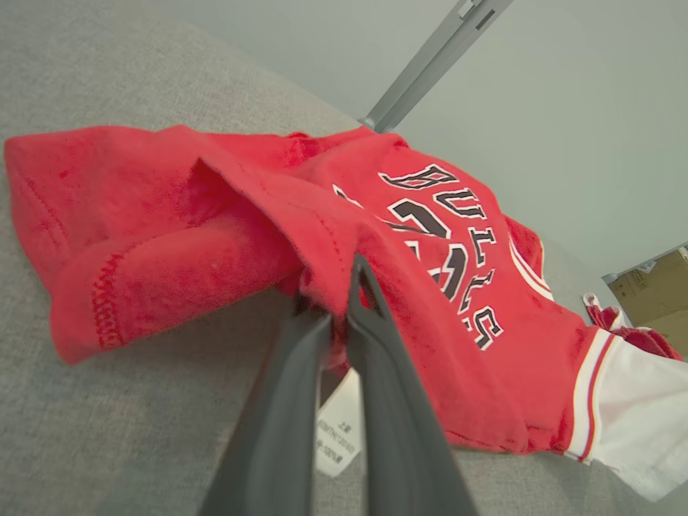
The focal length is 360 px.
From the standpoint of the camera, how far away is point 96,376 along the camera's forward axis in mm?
125

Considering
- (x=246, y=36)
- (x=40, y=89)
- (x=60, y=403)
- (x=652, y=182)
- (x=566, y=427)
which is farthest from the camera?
(x=652, y=182)

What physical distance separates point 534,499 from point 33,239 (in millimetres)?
301

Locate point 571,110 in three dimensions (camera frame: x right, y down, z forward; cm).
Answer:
(43.1, -27.8, 67.4)

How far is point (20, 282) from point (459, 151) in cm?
75.4

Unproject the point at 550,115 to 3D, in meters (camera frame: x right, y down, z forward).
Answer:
(0.392, -0.271, 0.680)

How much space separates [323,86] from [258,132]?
17.16 inches

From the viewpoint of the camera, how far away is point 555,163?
77.2 centimetres

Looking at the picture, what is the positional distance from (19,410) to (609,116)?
2.957ft

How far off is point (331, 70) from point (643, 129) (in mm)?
626

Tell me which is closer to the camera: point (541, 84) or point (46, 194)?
point (46, 194)

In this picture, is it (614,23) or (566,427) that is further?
(614,23)

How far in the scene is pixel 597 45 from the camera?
22.85 inches

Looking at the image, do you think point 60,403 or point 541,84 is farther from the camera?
point 541,84

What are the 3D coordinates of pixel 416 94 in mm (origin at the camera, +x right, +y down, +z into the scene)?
(133, -296, 646)

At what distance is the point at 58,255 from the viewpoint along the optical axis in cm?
12.9

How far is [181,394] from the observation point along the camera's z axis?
139 mm

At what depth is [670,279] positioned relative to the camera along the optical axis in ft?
3.37

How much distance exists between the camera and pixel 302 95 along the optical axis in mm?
320

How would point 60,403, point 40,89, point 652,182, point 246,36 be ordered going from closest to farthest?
point 60,403, point 40,89, point 246,36, point 652,182

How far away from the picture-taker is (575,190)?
831 millimetres

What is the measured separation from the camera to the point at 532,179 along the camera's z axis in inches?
31.64

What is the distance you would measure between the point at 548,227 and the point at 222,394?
98.1cm
